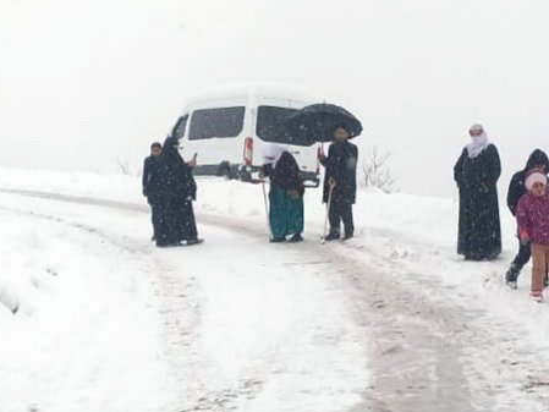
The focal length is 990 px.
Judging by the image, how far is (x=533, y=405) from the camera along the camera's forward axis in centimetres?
619

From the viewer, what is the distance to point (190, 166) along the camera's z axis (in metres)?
15.7

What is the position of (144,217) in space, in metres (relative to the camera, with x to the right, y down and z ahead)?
(-2.53, 0.21, 19.18)

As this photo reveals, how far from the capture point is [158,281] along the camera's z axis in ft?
37.1

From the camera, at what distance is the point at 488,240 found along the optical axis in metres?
13.0

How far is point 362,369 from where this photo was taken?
7.03 m

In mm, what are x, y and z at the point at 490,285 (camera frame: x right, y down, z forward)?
(2255, 856, 10856)

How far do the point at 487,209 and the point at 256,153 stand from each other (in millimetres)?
8901

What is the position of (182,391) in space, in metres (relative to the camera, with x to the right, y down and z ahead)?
(-0.61, 1.25, 6.54)

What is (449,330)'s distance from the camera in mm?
8407

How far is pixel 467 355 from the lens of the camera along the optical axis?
7533 millimetres

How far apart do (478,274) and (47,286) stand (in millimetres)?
4909

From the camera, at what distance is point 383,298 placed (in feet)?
32.4

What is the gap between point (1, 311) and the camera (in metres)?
8.76
